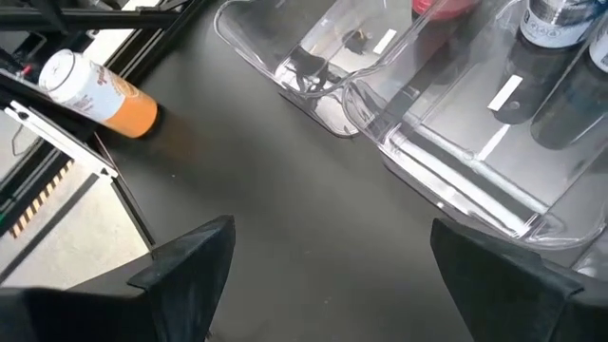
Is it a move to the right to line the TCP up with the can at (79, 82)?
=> no
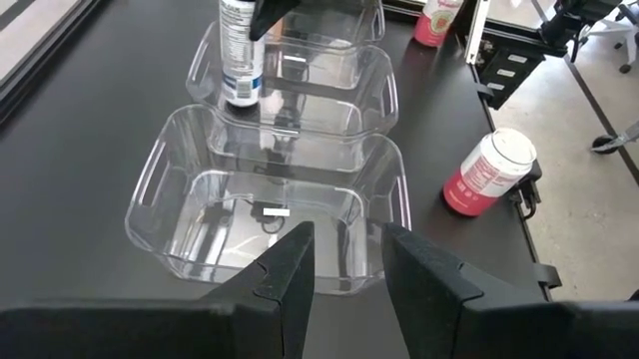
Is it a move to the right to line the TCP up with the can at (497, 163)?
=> yes
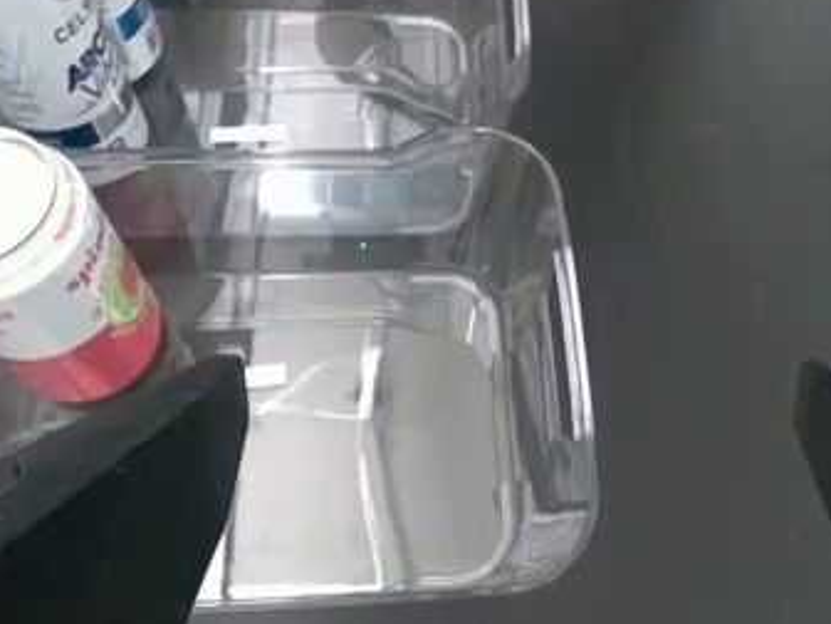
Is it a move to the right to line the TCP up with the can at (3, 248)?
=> no
